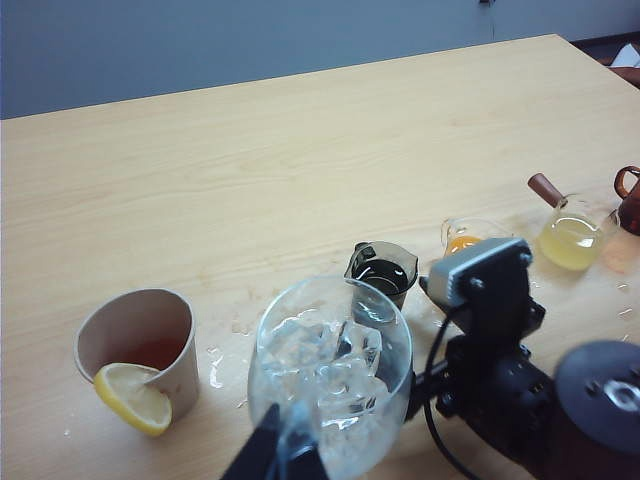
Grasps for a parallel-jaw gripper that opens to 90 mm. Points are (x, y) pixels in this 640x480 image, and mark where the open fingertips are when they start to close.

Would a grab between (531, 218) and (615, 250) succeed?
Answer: Yes

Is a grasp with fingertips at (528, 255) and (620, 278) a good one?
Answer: No

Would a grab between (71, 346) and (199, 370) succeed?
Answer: Yes

